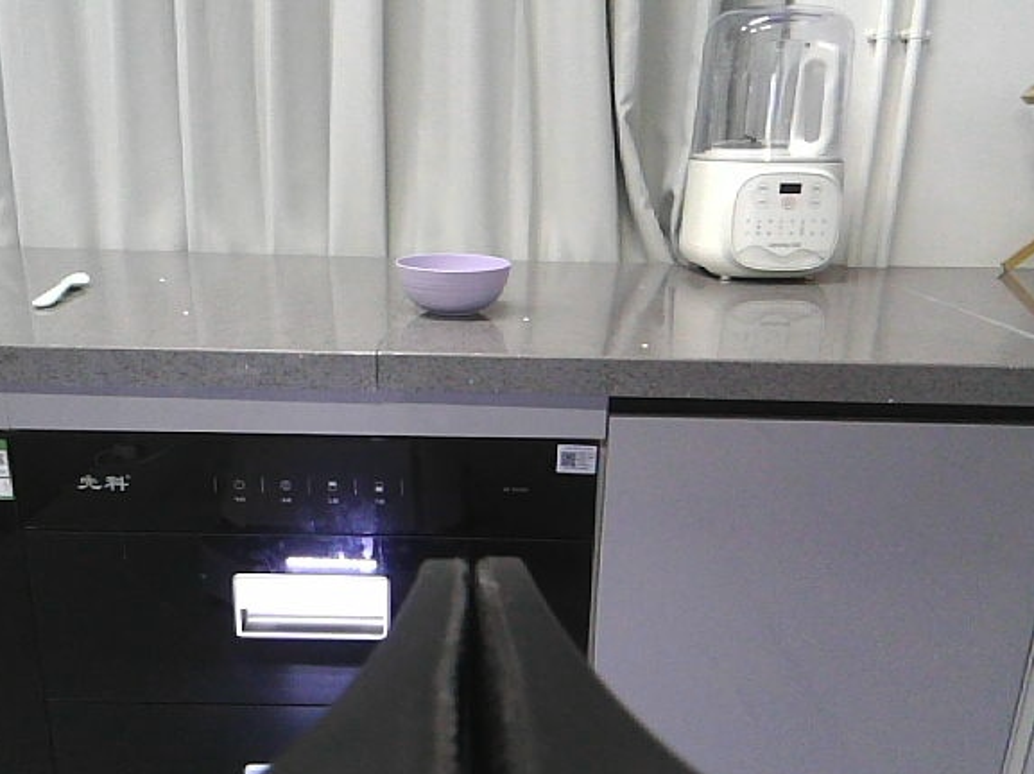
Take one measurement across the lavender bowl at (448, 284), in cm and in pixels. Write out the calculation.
Real size ≈ 11.2 cm
Edges: (404, 284), (504, 284)
Size in pixels = 504 − 404 = 100 px
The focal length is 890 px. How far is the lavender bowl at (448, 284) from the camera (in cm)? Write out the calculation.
Distance from the camera = focal length × real size ÷ size in pixels = 890 × 11.2 ÷ 100 = 99.7 cm
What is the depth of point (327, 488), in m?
0.920
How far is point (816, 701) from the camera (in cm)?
98.6
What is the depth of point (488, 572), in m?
0.113
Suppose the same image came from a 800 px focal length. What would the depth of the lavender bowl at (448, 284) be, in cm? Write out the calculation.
Distance from the camera = focal length × real size ÷ size in pixels = 800 × 11.2 ÷ 100 = 89.6 cm
